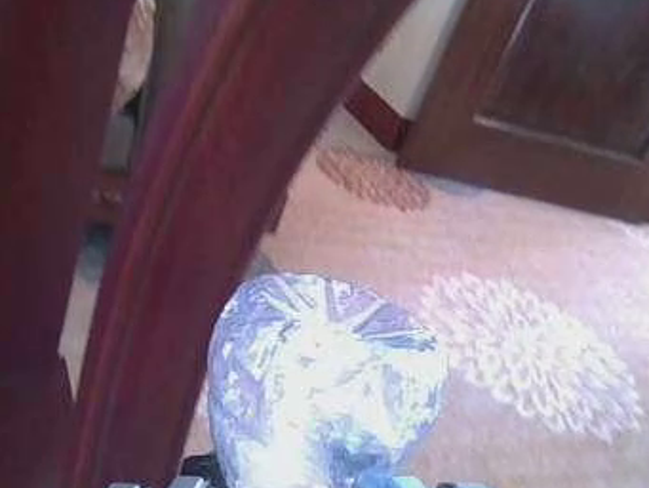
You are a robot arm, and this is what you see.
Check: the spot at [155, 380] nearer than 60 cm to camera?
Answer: yep
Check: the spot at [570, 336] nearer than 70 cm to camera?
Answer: nope
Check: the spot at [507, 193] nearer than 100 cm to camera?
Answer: nope
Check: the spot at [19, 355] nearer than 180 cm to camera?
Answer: yep
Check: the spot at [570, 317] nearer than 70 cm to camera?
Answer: nope
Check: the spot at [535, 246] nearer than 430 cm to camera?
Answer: yep
